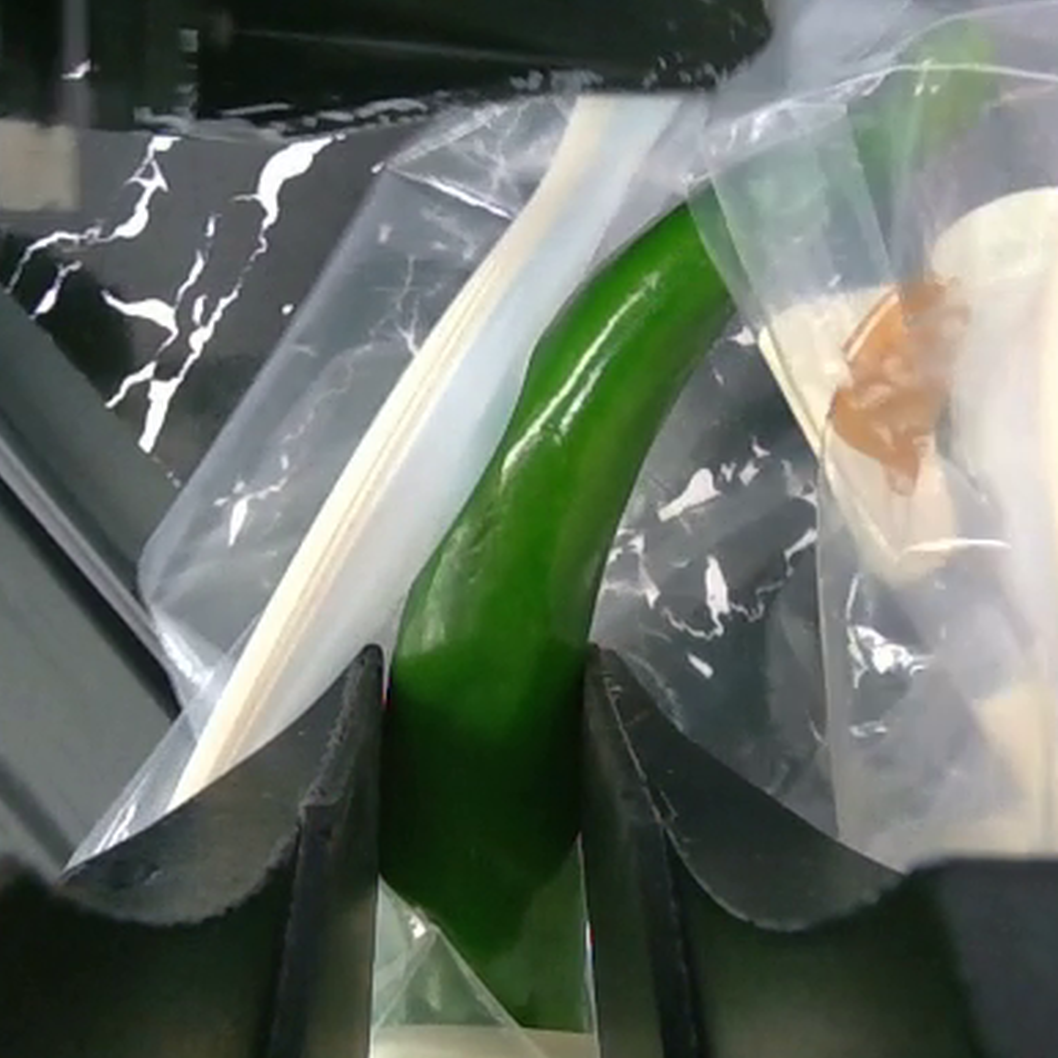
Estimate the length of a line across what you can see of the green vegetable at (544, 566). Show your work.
Actual size ≈ 8.7 cm
Endpoints: (466, 957), (605, 266)
Size in pixels = sqrt((605 - 466)^2 + (957 - 266)^2) = 705 px
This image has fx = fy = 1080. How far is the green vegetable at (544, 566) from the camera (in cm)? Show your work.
Depth = focal length * actual size / size in pixels = 1080 * 8.7 / 705 = 13.3 cm
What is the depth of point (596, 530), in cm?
13.4
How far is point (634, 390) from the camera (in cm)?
13.3
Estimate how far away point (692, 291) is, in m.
0.133
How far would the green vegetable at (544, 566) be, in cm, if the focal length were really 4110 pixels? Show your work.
Depth = focal length * actual size / size in pixels = 4110 * 8.7 / 705 = 50.7 cm
